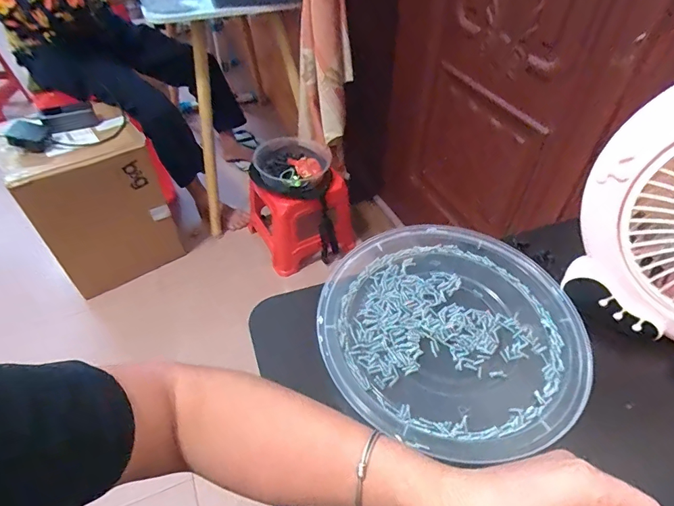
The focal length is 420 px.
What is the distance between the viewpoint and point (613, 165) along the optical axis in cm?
34.4

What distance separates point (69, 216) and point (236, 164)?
712mm

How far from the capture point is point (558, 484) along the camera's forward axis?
8.95 inches

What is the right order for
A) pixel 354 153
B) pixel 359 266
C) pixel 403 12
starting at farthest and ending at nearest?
pixel 354 153
pixel 403 12
pixel 359 266

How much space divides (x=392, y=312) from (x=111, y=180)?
1.230m

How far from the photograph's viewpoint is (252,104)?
8.098 feet

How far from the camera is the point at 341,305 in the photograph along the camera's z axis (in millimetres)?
405

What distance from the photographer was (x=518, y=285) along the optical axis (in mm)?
425

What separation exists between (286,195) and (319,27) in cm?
54.8

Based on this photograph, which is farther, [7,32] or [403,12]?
[7,32]

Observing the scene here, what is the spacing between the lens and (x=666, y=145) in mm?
318

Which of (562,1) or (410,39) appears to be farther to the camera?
(410,39)

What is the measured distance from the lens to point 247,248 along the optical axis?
1548mm

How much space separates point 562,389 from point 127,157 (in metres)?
1.292

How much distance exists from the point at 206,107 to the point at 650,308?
1.481 meters

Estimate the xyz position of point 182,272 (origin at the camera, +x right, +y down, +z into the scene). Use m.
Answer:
(-0.571, 0.074, 1.546)

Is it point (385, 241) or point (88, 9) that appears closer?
point (385, 241)

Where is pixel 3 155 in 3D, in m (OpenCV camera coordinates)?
(-1.151, -0.337, 1.446)

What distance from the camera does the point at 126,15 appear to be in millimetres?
1654

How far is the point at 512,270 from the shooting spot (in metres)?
0.437

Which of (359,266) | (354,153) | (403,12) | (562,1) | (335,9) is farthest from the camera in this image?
(354,153)

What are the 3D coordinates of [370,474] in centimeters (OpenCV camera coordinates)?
(2.1, 13.6, 25.7)

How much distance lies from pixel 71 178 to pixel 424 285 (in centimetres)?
132.3
